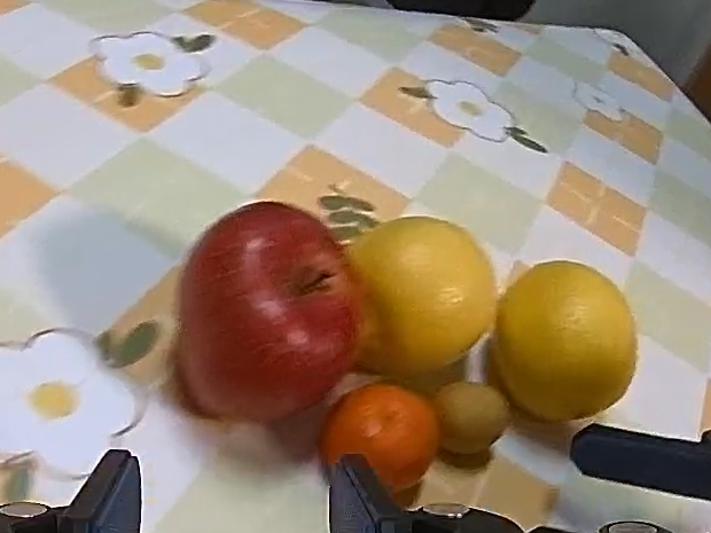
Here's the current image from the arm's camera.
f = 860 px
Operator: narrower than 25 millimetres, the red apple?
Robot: no
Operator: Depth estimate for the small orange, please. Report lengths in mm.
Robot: approx. 255 millimetres
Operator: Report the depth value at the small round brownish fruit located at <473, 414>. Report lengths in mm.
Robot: approx. 275 millimetres
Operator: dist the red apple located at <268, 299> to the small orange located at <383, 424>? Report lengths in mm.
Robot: approx. 53 millimetres
